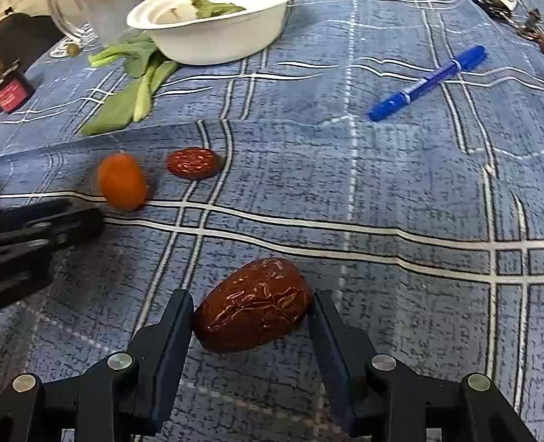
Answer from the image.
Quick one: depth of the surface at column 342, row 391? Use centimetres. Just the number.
7.5

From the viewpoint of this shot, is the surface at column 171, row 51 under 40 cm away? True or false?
True

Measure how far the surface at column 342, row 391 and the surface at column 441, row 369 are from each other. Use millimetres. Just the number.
58

